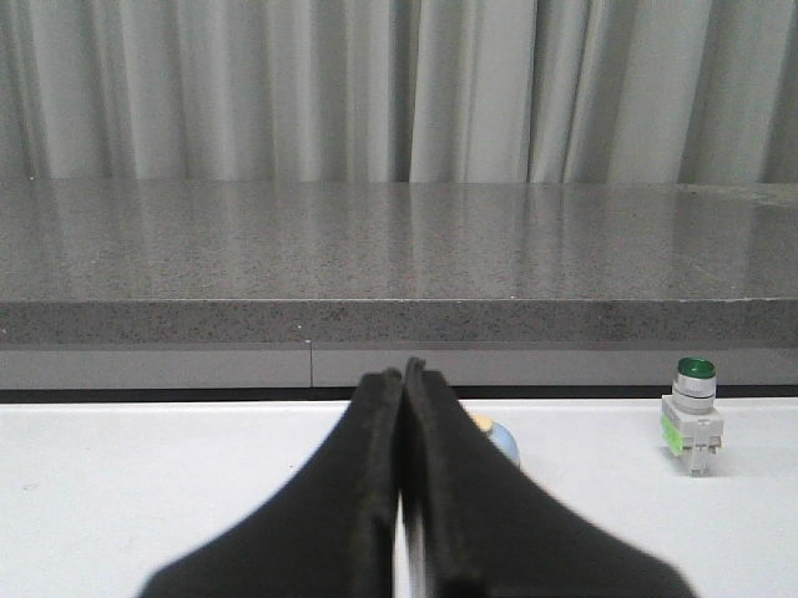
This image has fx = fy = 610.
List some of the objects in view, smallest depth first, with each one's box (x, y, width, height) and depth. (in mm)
clear bottle with green cap: [661, 356, 62, 120]; 438 mm
light blue round object: [488, 421, 32, 45]; 441 mm
gray curtain: [0, 0, 798, 184]; 1079 mm

